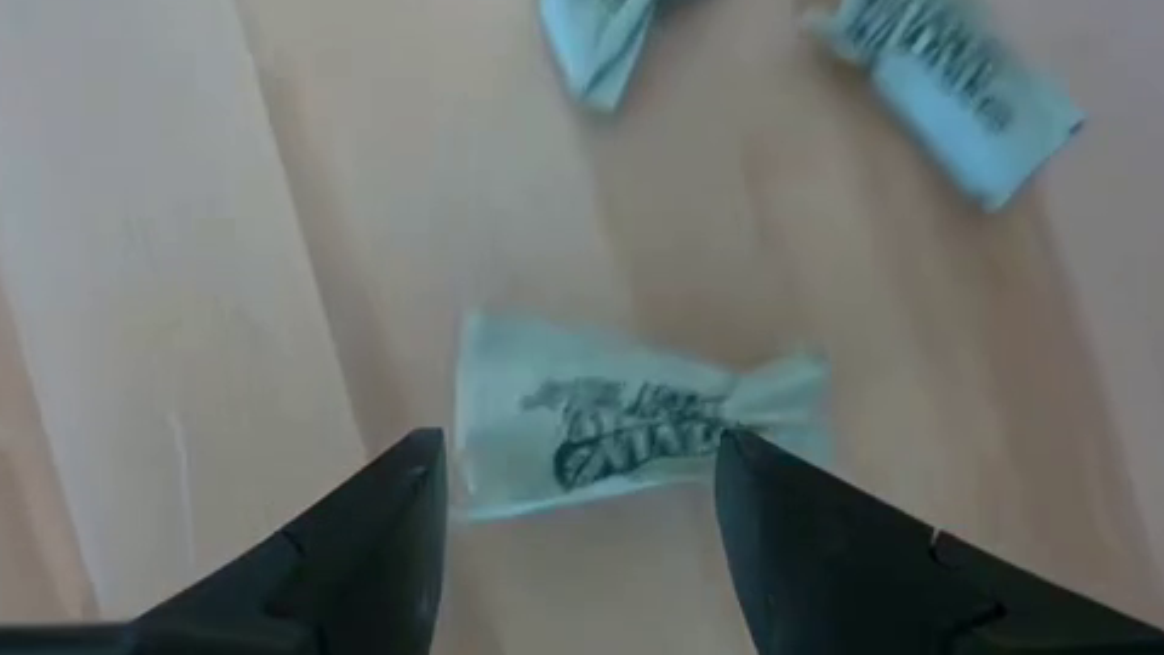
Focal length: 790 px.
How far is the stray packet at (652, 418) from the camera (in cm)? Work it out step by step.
Physical span ≈ 5.8 cm
Endpoints: (457, 418), (825, 418)
Apparent span = 825 - 457 = 368 px
Depth = focal length × physical span / apparent span = 790 × 5.8 / 368 = 12.5 cm
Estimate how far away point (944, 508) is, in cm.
13.4
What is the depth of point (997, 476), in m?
0.14
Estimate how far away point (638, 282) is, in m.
0.13
